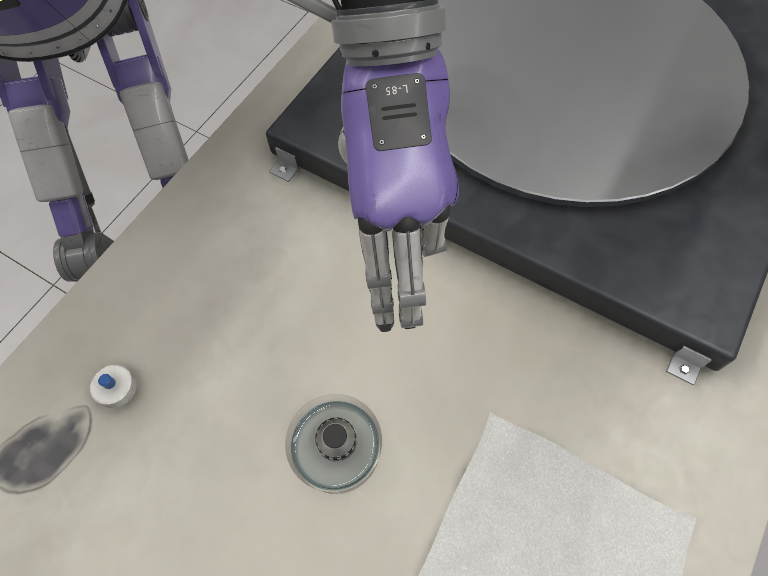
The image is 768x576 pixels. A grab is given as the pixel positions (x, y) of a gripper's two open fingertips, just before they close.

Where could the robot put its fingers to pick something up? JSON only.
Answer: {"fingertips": [[92, 413], [136, 361]]}

